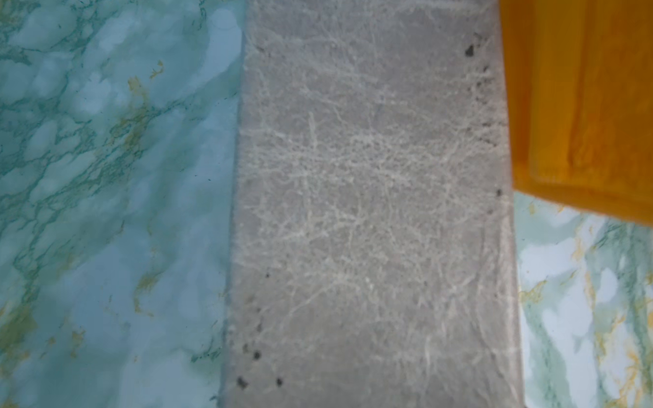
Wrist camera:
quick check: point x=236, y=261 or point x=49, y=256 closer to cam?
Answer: Point x=236, y=261 is the nearer one.
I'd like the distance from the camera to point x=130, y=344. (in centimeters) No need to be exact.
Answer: I'd estimate 19 cm.
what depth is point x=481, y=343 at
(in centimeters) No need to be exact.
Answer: 6 cm or so.
